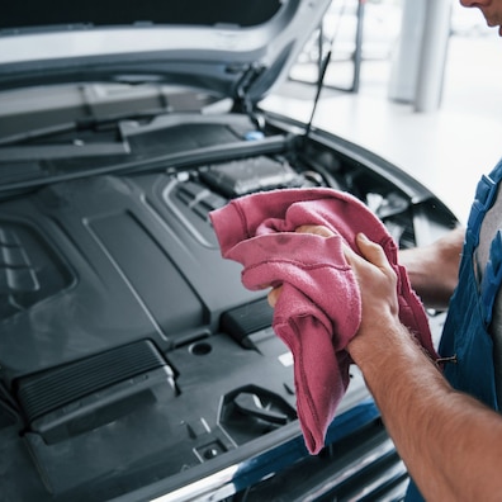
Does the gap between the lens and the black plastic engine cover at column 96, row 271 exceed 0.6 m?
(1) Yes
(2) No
(1) Yes
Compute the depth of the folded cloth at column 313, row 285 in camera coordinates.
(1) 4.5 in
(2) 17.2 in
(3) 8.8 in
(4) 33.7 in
(4) 33.7 in
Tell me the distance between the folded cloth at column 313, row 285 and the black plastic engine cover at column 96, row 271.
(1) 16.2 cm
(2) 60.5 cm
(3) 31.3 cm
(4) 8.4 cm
(2) 60.5 cm
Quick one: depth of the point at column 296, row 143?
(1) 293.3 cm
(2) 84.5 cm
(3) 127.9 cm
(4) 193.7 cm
(4) 193.7 cm
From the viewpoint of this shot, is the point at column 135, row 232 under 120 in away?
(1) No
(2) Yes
(2) Yes
